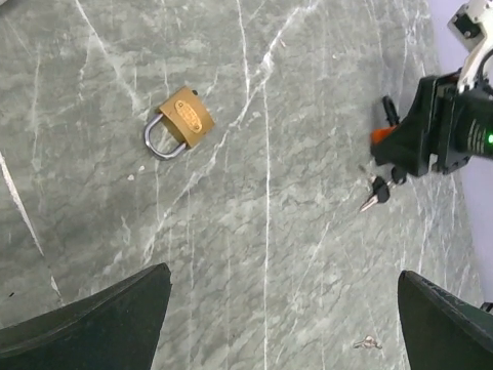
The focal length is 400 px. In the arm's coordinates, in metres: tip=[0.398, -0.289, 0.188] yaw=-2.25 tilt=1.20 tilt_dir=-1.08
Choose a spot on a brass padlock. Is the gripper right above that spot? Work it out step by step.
Brass padlock: pixel (182, 114)
Spot straight below the gripper: (112, 280)
Error right in the picture ~ 0.035 m
Error up in the picture ~ 0.124 m
Picture right, in the arm's axes = (cos(yaw), sin(yaw)) = (cos(-2.25), sin(-2.25)) = (-0.628, -0.778)
Picture up, in the arm's axes = (-sin(yaw), cos(yaw)) = (0.778, -0.628)
Move = error right * picture right + error up * picture up = 0.035 * (-0.628, -0.778) + 0.124 * (0.778, -0.628) = (0.074, -0.105) m
New position = tip + move = (0.398, -0.289) + (0.074, -0.105) = (0.472, -0.394) m
Distance to move = sqrt(0.074**2 + (-0.105)**2) = 0.128 m
Lined up (within 0.02 m)? 0.128 >= 0.02, so no
